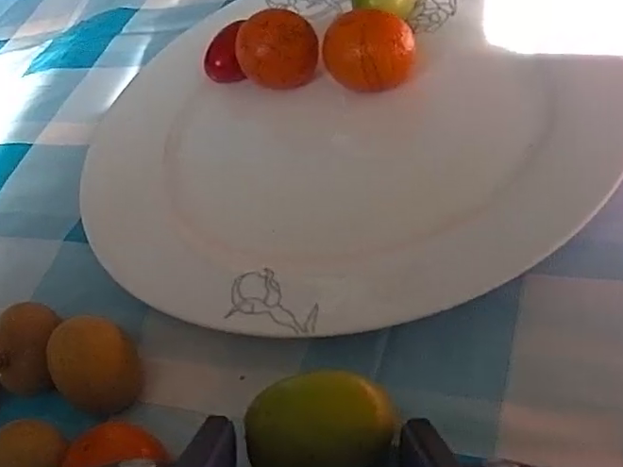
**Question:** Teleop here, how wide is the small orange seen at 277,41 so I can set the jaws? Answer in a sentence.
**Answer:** For the small orange seen at 277,41, the width is 1.3 inches.

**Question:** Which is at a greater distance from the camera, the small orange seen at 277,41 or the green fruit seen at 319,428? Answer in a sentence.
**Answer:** Of the small orange seen at 277,41 and the green fruit seen at 319,428, the camera is farther from the small orange.

